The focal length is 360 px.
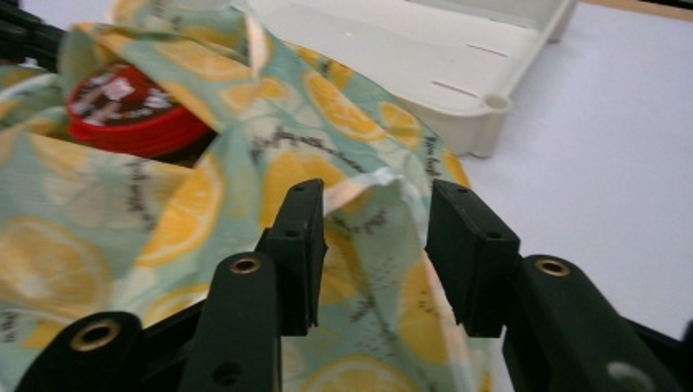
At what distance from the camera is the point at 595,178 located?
0.20m

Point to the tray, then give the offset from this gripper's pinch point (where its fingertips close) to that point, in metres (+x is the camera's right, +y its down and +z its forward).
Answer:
(456, 74), offset (0.076, -0.100, 0.160)

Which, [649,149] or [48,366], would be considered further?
[649,149]

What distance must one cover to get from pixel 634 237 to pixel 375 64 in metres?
0.21

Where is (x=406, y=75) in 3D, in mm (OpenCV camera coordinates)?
(47, -93, 276)

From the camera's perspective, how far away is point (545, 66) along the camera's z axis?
0.914 feet

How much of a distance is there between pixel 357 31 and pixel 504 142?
176 mm

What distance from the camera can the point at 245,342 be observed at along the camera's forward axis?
0.05 m

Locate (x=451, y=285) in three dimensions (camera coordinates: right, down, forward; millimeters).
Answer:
(25, 21, 84)

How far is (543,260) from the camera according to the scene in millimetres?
70

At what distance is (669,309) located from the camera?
0.516ft

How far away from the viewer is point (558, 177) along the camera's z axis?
0.21 m

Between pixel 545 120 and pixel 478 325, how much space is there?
0.21 m

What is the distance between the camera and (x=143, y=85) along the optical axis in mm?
155

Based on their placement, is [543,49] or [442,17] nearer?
[543,49]

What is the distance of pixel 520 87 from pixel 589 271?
15.0cm

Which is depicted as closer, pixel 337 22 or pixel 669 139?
pixel 669 139

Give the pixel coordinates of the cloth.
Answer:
(164, 213)

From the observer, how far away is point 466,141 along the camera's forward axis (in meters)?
0.21
